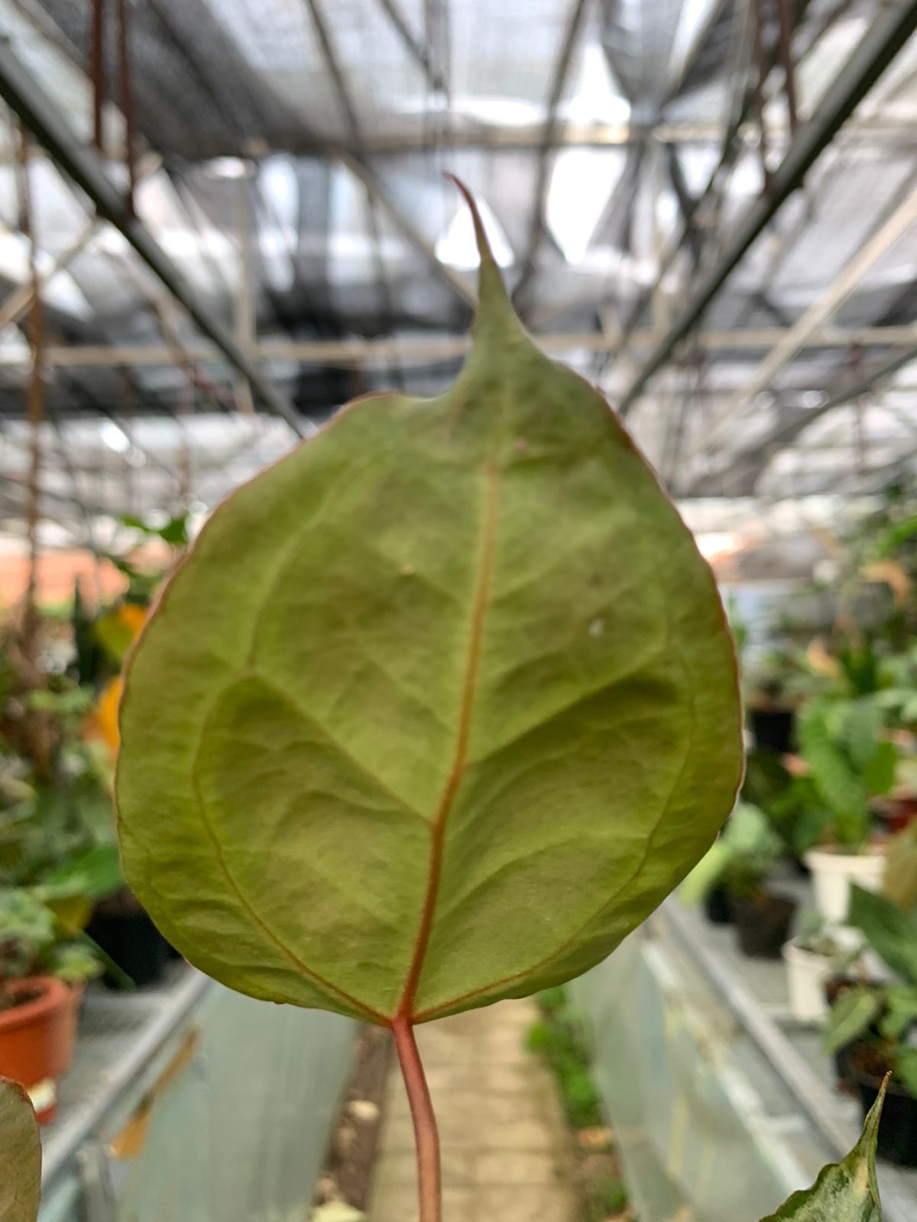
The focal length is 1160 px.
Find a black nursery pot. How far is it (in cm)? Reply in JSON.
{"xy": [847, 1049], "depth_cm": 107.6}
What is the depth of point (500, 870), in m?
0.429
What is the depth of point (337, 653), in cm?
40.4
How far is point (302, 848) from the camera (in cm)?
42.1
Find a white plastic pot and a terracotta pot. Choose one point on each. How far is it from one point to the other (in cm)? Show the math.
White plastic pot: at (807, 983), depth: about 122.9 cm
Terracotta pot: at (72, 1023), depth: about 103.3 cm
Difference across the image: about 71.3 cm
Depth difference = 122.9 - 103.3 = 19.6 cm
Total distance = sqrt(difference across the image^2 + depth difference^2) = sqrt(71.3^2 + 19.6^2) = 73.9 cm
